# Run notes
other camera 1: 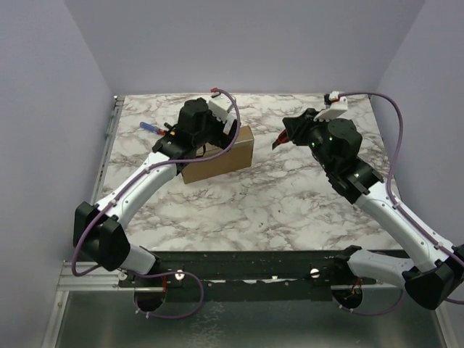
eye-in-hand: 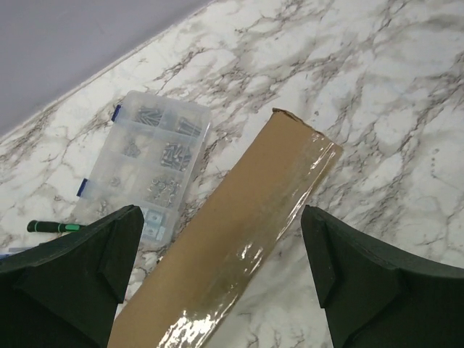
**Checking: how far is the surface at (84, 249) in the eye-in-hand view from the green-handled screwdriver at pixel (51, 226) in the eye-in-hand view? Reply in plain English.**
Roughly 38.6 cm in a straight line.

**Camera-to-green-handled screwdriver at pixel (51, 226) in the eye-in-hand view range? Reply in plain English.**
About 41.0 cm.

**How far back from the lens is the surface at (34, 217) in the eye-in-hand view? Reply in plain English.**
Maybe 43.1 cm.

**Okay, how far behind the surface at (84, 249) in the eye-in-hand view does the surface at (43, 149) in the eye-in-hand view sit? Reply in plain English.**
Estimated 37.1 cm.

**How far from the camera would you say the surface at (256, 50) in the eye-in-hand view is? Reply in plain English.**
Looks like 46.6 cm.

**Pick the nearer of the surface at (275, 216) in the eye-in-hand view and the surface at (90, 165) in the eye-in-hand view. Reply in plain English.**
It looks like the surface at (275, 216) in the eye-in-hand view is nearer.

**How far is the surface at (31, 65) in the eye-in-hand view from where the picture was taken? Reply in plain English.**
42.9 cm.

